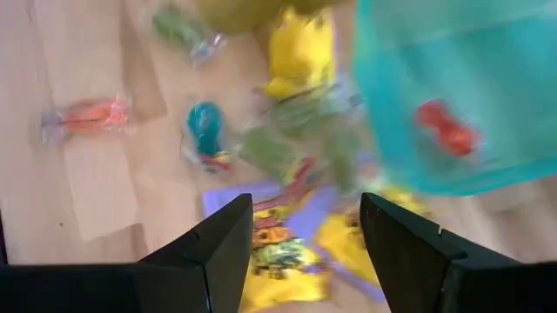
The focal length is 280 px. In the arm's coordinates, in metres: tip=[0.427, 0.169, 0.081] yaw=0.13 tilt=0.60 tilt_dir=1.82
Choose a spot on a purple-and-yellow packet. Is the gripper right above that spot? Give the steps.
Purple-and-yellow packet: pixel (283, 229)
Spot straight below the gripper: (310, 212)
Offset right in the picture: about -0.018 m
Offset up in the picture: about -0.012 m
Picture right, in the arm's axes = (cos(yaw), sin(yaw)) = (cos(0.13), sin(0.13)) = (0.992, 0.130)
Picture up, in the arm's axes = (-sin(yaw), cos(yaw)) = (-0.130, 0.992)
Move = offset right * picture right + offset up * picture up = -0.018 * (0.992, 0.130) + (-0.012) * (-0.130, 0.992) = (-0.016, -0.014) m
Target = tip + move = (0.427, 0.169) + (-0.016, -0.014) = (0.411, 0.155) m
Length of the move = sqrt((-0.016)^2 + (-0.014)^2) = 0.021 m
Lined up (within 0.02 m)? 0.021 >= 0.02, so no
